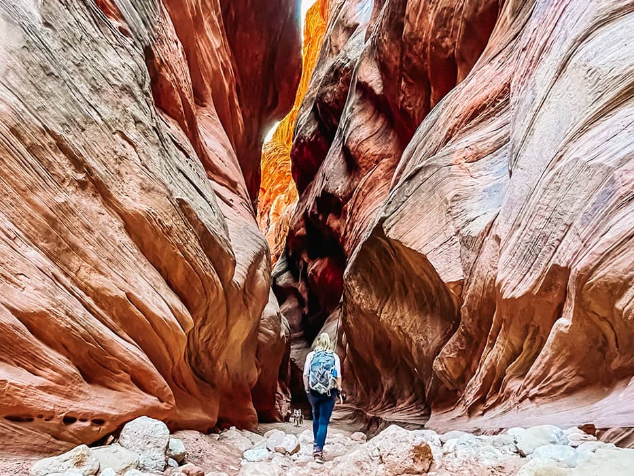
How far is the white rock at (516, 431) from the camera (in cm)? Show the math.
Opposite edges: (506, 434), (524, 428)
True span ≈ 13.7 cm
Span in pixels = √((524 − 506)² + (434 − 428)²) = 19 px
Focal length ≈ 430 px
Distance from the camera = focal length × true span ÷ span in pixels = 430 × 13.7 ÷ 19 = 310.1 cm
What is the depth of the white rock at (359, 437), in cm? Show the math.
Opposite edges: (351, 434), (367, 440)
True span ≈ 25.6 cm
Span in pixels = √((367 − 351)² + (440 − 434)²) = 17 px
Distance from the camera = focal length × true span ÷ span in pixels = 430 × 25.6 ÷ 17 = 647.5 cm
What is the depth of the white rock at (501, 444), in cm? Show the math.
Opposite edges: (489, 439), (515, 442)
True span ≈ 17.4 cm
Span in pixels = √((515 − 489)² + (442 − 439)²) = 26 px
Distance from the camera = focal length × true span ÷ span in pixels = 430 × 17.4 ÷ 26 = 287.8 cm
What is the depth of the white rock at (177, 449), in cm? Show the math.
Opposite edges: (177, 438), (177, 461)
True span ≈ 18.4 cm
Span in pixels = 461 − 438 = 23 px
Distance from the camera = focal length × true span ÷ span in pixels = 430 × 18.4 ÷ 23 = 344.0 cm
